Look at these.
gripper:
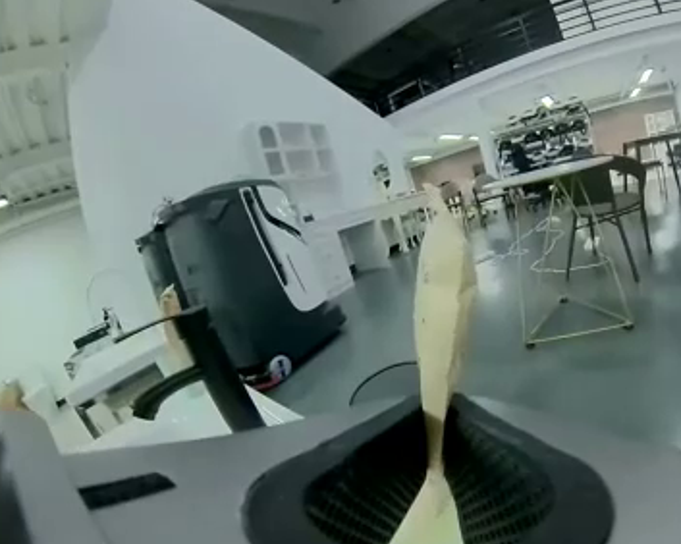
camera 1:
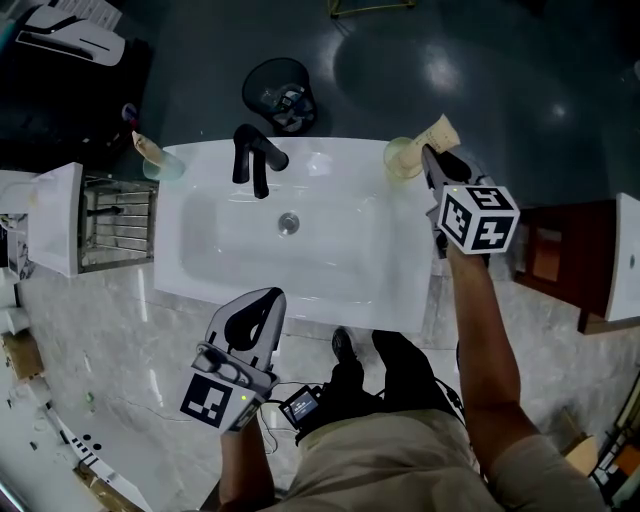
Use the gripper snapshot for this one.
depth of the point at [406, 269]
3.08 metres
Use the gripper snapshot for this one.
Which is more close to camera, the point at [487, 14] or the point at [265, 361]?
the point at [265, 361]
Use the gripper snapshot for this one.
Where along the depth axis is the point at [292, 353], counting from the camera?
1.68 metres
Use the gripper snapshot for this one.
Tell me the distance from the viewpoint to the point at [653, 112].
4.50 metres
